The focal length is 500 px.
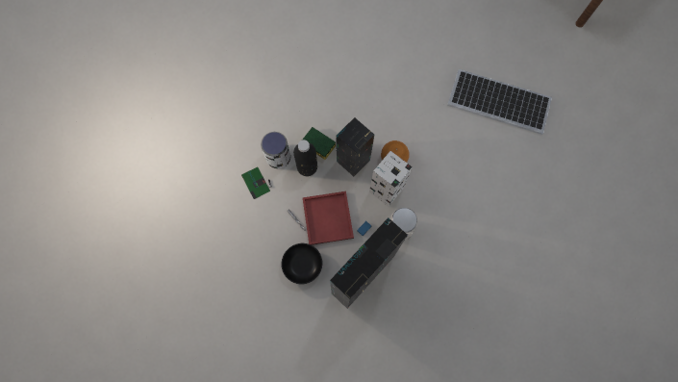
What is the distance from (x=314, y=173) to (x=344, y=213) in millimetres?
150

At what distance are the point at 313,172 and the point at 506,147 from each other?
0.586 metres

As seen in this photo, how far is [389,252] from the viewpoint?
1.096 m

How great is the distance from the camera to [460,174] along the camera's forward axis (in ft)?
4.811

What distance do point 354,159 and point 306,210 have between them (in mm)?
214

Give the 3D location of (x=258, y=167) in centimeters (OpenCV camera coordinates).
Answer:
(-23.8, -6.8, 147.1)

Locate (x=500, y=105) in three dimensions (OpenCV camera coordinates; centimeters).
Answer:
(49.7, -26.3, 151.8)

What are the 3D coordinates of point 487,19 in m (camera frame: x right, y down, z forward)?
(0.488, -0.564, 1.627)

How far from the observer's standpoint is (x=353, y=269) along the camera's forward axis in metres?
1.085

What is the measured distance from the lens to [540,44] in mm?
1599

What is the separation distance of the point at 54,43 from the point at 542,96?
5.079 feet

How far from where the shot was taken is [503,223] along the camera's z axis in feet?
4.665

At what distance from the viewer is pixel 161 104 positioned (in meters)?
1.533

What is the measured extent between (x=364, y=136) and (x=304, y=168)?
0.212m

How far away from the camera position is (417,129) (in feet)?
4.953

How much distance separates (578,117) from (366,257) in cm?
88.6

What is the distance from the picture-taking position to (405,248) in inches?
55.12

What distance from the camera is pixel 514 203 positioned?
1440 millimetres
